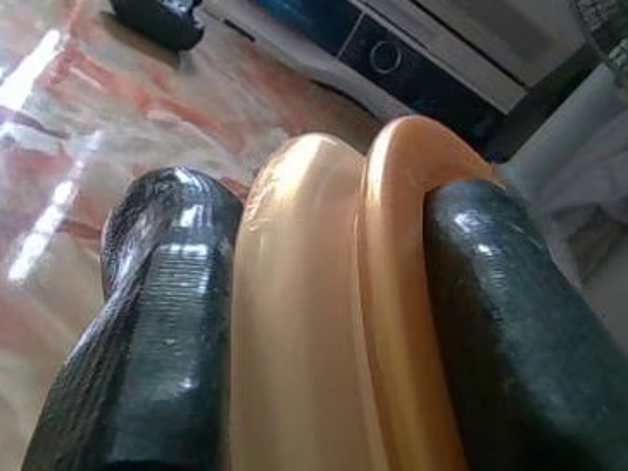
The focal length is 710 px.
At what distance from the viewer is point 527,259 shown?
2.83 inches

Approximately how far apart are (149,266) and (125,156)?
1.093 feet

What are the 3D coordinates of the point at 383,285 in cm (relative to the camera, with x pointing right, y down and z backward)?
(0.7, 0.5, -7.1)

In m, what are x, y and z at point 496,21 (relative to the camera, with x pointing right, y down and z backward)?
(0.262, -0.308, -1.002)

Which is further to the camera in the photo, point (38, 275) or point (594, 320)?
point (38, 275)

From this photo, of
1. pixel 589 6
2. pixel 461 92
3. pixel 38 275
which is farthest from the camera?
pixel 461 92

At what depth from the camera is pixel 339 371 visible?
0.07 meters

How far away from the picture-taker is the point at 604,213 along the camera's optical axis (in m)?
1.01

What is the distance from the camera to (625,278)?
3.284ft

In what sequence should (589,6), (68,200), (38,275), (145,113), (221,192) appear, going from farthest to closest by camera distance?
(589,6) > (145,113) > (68,200) > (38,275) > (221,192)

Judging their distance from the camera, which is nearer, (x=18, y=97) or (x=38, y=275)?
(x=38, y=275)

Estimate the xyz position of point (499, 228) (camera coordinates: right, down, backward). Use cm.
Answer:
(2.0, -0.1, -7.7)

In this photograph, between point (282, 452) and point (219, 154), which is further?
point (219, 154)

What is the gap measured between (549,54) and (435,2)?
18.9 centimetres

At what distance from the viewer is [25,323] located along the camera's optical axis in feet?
0.82

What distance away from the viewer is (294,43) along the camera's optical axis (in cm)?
98.5

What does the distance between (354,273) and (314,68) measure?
95.6 centimetres

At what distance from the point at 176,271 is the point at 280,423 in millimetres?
18

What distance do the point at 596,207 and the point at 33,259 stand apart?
2.955 feet

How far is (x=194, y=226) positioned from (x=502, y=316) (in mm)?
35

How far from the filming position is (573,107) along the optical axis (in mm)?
815

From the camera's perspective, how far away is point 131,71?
1.606 ft

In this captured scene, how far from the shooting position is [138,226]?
8.4cm
